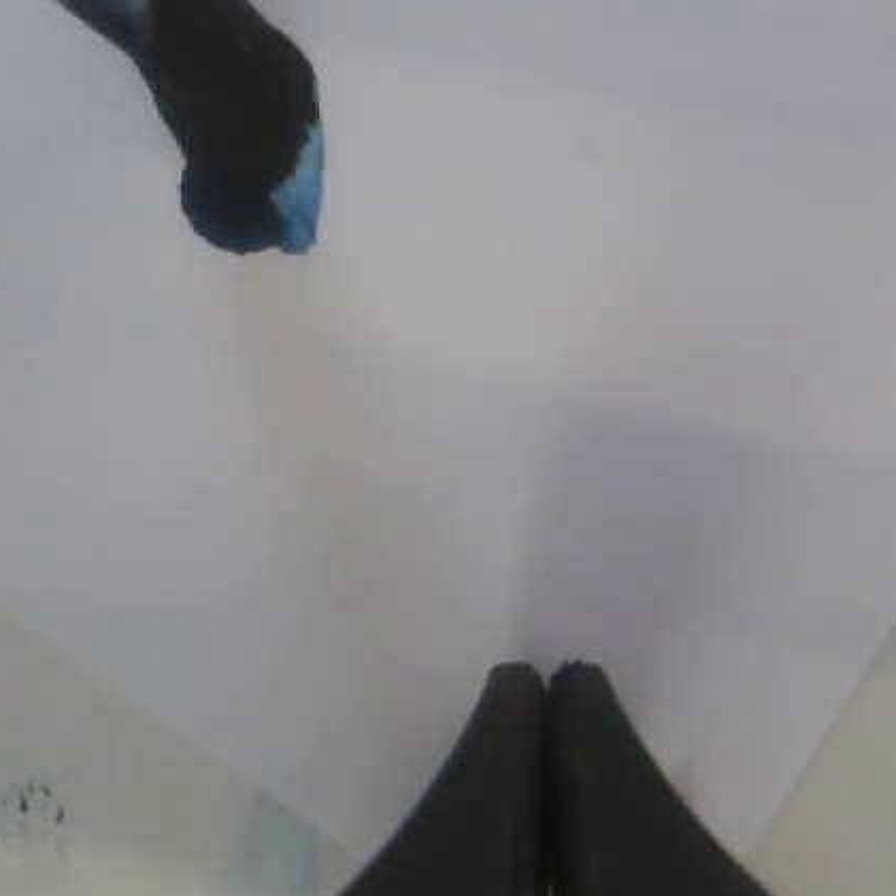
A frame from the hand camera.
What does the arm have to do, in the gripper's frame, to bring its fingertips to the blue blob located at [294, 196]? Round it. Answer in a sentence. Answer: To touch the blue blob located at [294, 196], the robot must shift its gripper 1 inch left, 2 inches up and 1 inch forward.
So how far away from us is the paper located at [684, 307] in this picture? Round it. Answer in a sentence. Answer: From the viewpoint of this photo, the paper located at [684, 307] is 5 inches away.
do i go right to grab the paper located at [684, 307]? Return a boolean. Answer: True
